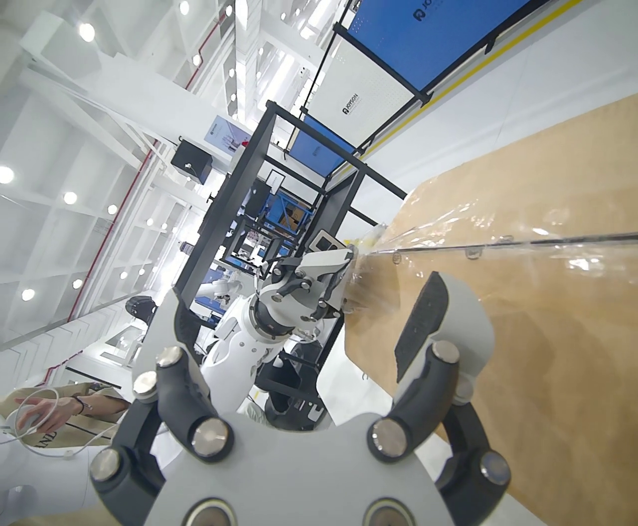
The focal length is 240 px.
I want the depth gap: how far behind the surface at [440, 381] is the surface at [356, 49]? Answer: ~1953 millimetres
camera to the surface at [245, 447] distance pls Answer: ~63 millimetres
Tell me the distance between the surface at [469, 320] and the surface at [245, 447]. Answer: ~75 millimetres
